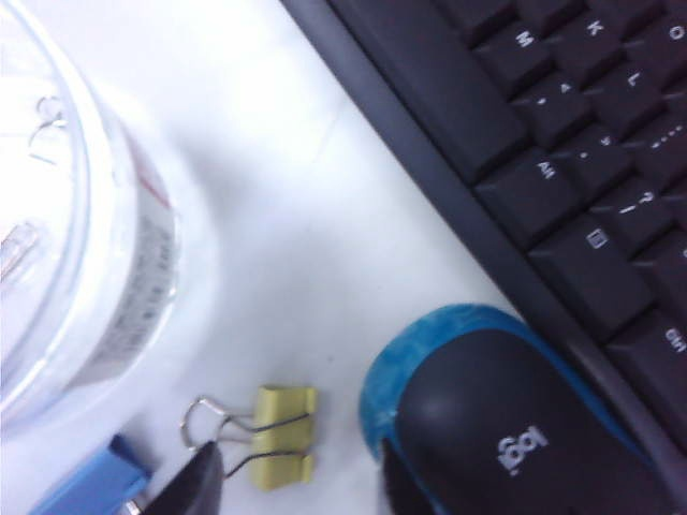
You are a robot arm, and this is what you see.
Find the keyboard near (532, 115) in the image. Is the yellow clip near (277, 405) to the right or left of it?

Left

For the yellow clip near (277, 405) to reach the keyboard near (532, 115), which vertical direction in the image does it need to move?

Up

